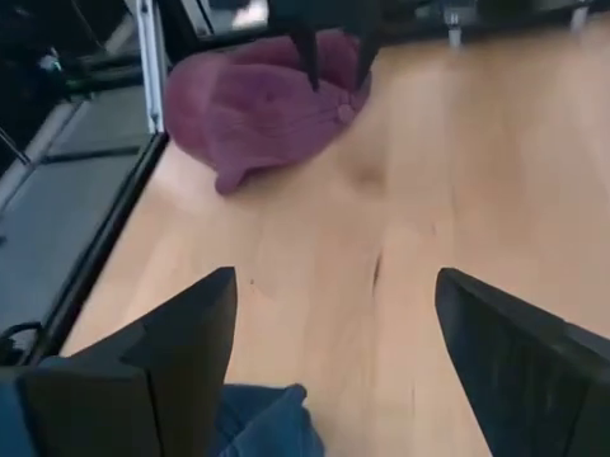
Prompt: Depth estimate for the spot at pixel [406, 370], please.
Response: The spot at pixel [406, 370] sits about 23.6 centimeters away.

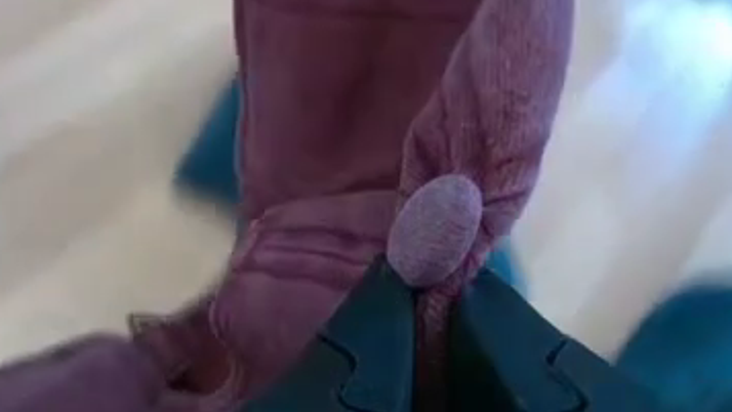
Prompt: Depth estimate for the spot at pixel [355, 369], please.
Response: The spot at pixel [355, 369] sits about 6.7 centimeters away.

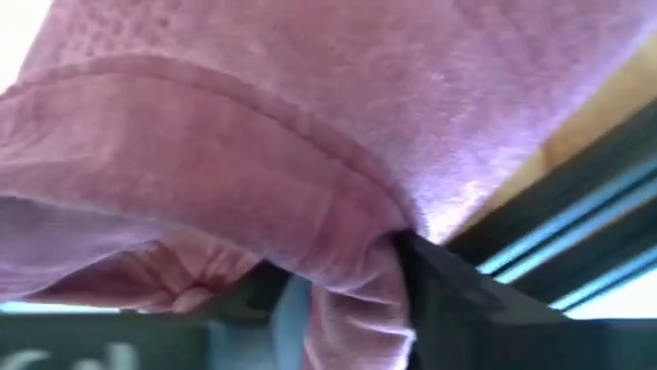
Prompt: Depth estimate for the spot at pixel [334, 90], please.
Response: The spot at pixel [334, 90] sits about 8.7 centimeters away.

